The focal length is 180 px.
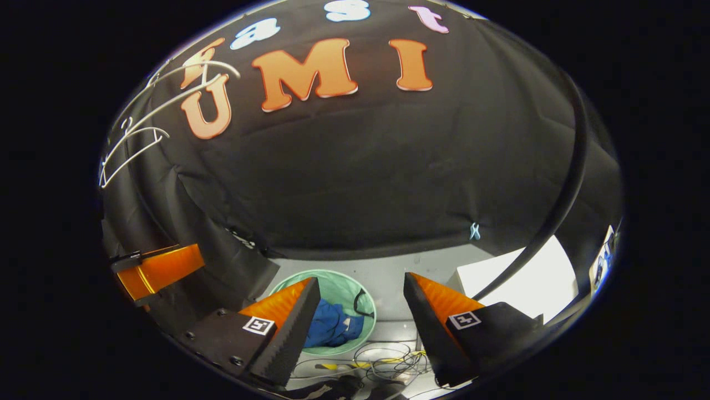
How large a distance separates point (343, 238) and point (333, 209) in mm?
263

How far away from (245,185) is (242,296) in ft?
3.085

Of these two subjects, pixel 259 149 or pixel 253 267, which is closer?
pixel 259 149

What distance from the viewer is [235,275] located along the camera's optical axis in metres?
0.917

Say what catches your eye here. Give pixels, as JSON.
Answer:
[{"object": "white hangers", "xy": [130, 145]}, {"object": "floor cables", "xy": [388, 364]}]

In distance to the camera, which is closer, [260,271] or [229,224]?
[229,224]

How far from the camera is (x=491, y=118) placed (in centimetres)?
51.7

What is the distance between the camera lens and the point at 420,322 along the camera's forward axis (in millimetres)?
91

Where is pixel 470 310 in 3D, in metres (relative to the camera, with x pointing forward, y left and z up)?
(0.075, -0.071, -0.075)

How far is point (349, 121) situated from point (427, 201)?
0.576 metres

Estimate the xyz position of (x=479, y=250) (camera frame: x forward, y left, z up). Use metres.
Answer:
(1.016, -0.879, -0.372)

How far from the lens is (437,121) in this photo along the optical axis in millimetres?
576

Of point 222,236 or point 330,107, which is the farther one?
point 222,236

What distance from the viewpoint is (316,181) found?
756 mm

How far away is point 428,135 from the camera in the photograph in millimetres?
619

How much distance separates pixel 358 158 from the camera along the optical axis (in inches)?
27.19

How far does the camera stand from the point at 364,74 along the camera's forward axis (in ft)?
1.543

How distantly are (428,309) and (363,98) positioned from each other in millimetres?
670
